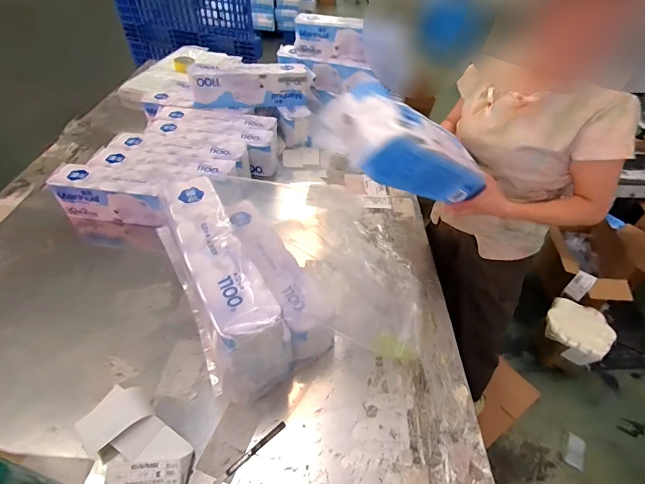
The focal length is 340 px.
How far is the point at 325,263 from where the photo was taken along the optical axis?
1010mm

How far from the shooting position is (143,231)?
112.1 centimetres

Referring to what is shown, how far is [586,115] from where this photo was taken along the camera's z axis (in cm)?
71.3

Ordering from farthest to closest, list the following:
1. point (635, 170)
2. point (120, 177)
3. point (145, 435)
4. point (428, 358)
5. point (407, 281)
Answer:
point (635, 170)
point (120, 177)
point (407, 281)
point (428, 358)
point (145, 435)

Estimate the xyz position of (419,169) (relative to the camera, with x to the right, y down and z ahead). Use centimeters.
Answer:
(18.8, -14.0, 66.3)

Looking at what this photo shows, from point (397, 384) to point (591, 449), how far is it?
1.345 meters

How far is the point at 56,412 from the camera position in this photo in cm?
71.1

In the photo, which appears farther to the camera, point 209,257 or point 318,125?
point 318,125

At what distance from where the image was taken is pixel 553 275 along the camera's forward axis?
169.6 cm

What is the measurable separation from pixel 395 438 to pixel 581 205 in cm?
67.6

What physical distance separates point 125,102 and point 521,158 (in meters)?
1.811

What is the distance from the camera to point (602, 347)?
151.8 cm

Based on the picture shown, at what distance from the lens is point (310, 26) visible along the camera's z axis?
145.2 cm

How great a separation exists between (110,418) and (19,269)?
1.598ft

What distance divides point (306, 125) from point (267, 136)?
0.718ft

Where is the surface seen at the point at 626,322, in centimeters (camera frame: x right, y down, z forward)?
(176.0, 46.2, 193.4)

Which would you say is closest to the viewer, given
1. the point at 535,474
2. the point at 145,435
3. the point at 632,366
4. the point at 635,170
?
the point at 145,435

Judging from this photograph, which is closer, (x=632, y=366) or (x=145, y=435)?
(x=145, y=435)

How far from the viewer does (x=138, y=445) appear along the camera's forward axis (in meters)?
0.669

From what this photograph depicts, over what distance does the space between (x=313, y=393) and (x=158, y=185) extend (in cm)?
73.2

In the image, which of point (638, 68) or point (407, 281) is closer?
point (407, 281)

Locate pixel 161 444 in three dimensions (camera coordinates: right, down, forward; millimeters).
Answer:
(-313, 393, 681)

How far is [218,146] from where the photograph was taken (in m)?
1.222
